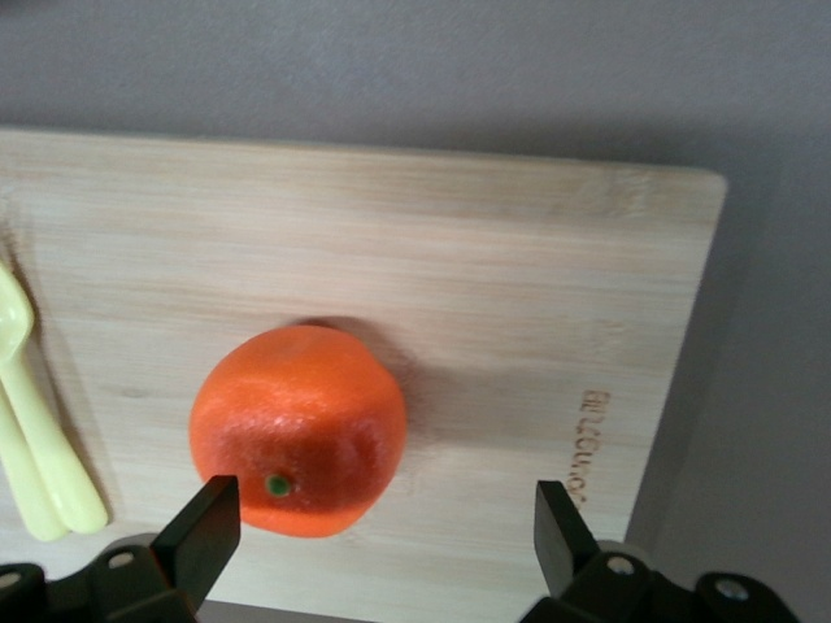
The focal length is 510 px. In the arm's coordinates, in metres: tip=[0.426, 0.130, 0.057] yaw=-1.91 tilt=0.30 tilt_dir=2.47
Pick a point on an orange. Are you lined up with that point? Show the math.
Orange: pixel (299, 414)
Spot straight below the gripper: (392, 485)
Offset right in the image ≈ -0.026 m
Offset up in the image ≈ 0.035 m
Image right, in the arm's axes = (cos(yaw), sin(yaw)) = (cos(-1.91), sin(-1.91)) = (-0.333, -0.943)
Image up, in the arm's axes = (-sin(yaw), cos(yaw)) = (0.943, -0.333)
Move = offset right × image right + offset up × image up = -0.026 × (-0.333, -0.943) + 0.035 × (0.943, -0.333) = (0.042, 0.013) m
Target = tip + move = (0.426, 0.130) + (0.042, 0.013) = (0.468, 0.143) m
Distance to move = √(0.042² + 0.013²) = 0.044 m
Lined up (within 0.02 m)? 0.044 ≥ 0.02, so no
